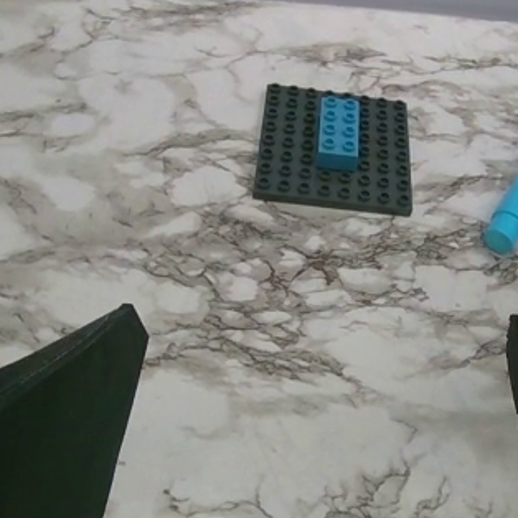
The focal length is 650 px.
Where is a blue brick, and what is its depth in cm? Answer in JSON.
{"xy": [339, 113], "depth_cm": 53.9}
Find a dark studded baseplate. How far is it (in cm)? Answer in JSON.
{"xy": [287, 175], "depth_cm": 51.9}
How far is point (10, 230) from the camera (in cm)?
46.0
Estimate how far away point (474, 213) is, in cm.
54.0
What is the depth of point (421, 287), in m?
0.488
